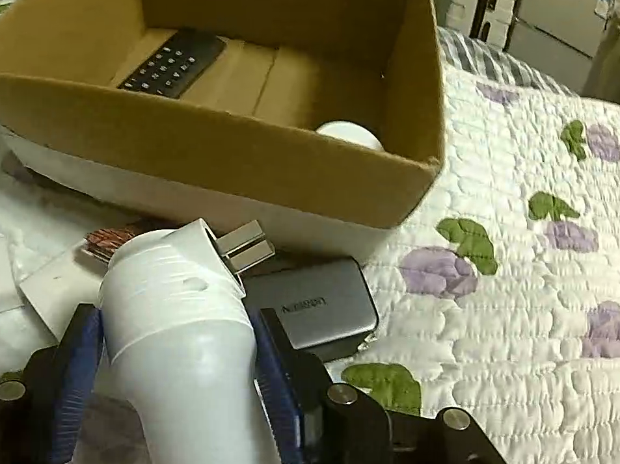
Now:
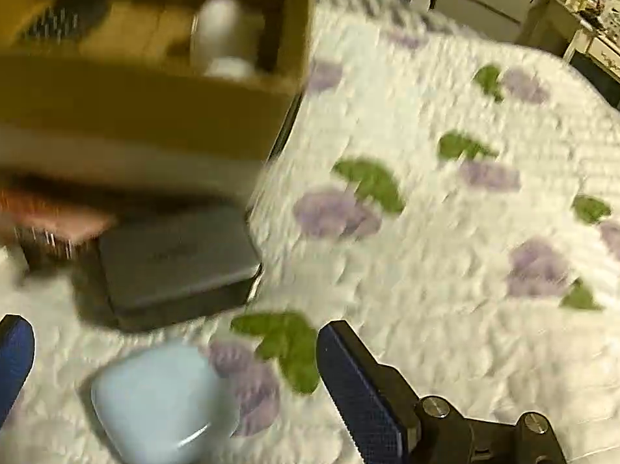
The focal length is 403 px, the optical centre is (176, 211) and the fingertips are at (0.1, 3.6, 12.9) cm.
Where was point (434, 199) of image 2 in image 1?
[524, 260]
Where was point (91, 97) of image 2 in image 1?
[226, 156]
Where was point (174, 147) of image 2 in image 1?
[303, 208]
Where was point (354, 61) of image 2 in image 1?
[454, 116]
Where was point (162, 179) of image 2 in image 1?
[288, 234]
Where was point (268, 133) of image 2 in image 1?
[399, 207]
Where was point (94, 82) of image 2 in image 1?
[227, 139]
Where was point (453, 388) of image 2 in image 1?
[529, 441]
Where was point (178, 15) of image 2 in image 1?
[293, 61]
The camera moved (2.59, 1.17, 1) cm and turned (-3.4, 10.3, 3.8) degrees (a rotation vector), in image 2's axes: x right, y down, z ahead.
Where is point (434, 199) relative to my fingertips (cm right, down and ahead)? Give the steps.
In image 1: (524, 260)
Lens distortion: too large to triangulate
Estimated depth: about 19.0 cm
Right of the camera: about 14.3 cm
Down from the camera: about -0.7 cm
Offset = (right, down, depth) - fingertips = (14.3, -0.7, 19.0) - (0.1, 3.6, 12.9) = (14.2, -4.3, 6.1) cm
Would closing now pinch that exact spot? no
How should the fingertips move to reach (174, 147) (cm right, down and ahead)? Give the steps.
In image 1: (303, 208)
Lens distortion: too large to triangulate
Estimated depth: about 15.0 cm
Right of the camera = (x - centre x) * depth / focal length = (174 - 176) * 15.0 / 403 = -0.1 cm
Down from the camera = (y - centre y) * depth / focal length = (147 - 211) * 15.0 / 403 = -2.4 cm
Offset = (right, down, depth) - fingertips = (-0.1, -2.4, 15.0) - (0.1, 3.6, 12.9) = (-0.2, -6.0, 2.1) cm
Would closing now pinch that exact spot? no
